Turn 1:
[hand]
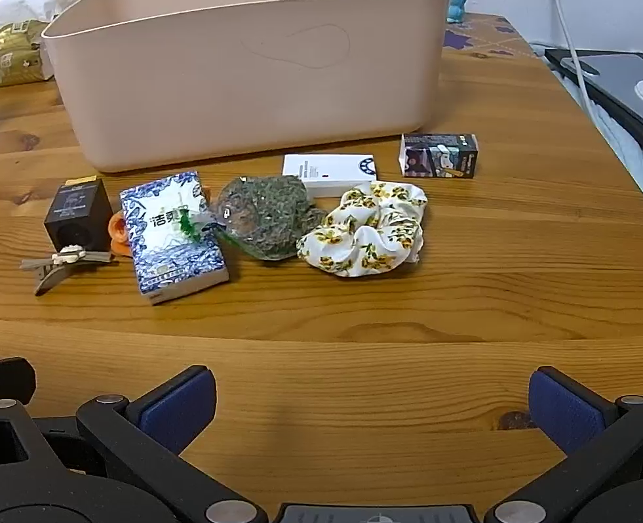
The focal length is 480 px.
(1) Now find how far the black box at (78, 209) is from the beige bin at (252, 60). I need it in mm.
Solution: 134 mm
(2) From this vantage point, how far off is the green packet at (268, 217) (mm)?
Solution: 250 mm
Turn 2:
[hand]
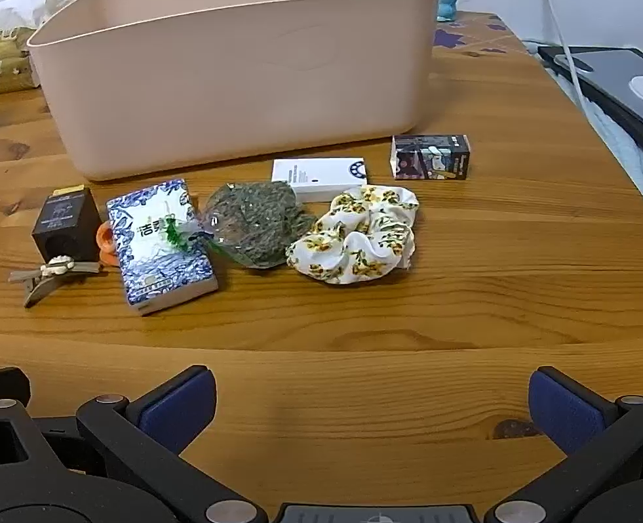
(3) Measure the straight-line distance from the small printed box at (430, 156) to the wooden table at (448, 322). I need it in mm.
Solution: 118 mm
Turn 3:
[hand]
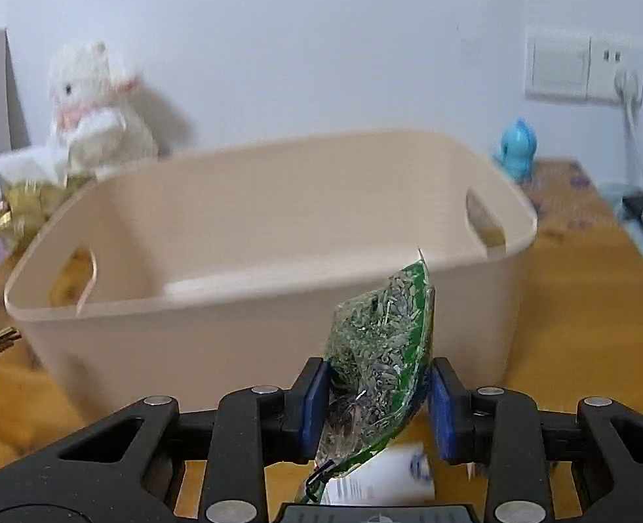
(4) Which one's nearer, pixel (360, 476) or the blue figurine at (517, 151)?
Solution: Pixel (360, 476)
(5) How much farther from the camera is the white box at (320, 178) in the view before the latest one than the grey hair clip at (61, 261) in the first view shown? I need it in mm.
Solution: 45 mm
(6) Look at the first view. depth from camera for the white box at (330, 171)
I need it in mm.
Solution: 296 mm
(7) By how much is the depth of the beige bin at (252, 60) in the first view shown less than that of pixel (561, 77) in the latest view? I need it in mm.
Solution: 243 mm
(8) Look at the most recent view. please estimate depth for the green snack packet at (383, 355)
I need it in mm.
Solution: 126 mm
